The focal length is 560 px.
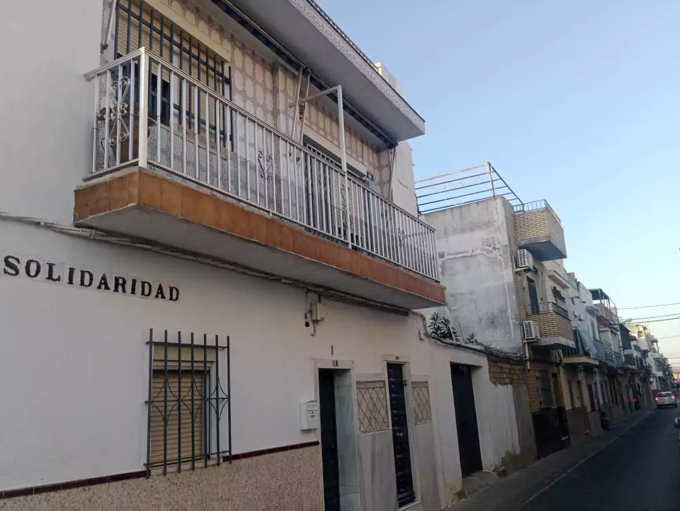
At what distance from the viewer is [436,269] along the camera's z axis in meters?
9.68

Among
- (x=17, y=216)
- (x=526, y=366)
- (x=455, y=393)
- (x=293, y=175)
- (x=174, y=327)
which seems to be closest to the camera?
(x=17, y=216)

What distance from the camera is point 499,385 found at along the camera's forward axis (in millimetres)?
13353

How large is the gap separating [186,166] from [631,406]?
50.8 meters

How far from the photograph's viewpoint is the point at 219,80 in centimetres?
682

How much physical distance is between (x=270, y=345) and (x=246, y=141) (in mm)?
2262

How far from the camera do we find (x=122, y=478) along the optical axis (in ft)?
14.1

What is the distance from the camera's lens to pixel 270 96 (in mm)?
7733

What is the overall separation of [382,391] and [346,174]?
3313 mm

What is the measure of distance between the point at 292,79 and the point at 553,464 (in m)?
12.1

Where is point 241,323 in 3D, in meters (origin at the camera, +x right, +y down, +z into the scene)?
(-1.04, 0.71, 5.90)

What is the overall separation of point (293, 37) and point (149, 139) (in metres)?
3.39

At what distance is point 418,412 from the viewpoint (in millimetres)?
9218

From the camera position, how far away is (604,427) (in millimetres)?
27007

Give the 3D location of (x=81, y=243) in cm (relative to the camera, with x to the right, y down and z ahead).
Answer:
(-201, -9, 437)

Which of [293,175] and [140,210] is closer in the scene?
[140,210]

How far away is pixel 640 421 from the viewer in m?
32.4

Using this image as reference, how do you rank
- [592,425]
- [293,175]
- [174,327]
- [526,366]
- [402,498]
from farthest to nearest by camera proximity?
[592,425] > [526,366] > [402,498] > [293,175] > [174,327]

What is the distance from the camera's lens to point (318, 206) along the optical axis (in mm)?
6595

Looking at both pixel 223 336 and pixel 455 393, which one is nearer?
pixel 223 336

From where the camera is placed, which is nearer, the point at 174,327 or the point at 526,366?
the point at 174,327

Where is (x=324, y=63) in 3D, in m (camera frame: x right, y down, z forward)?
(-0.22, -2.80, 8.20)

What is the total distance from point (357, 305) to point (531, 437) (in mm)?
9510
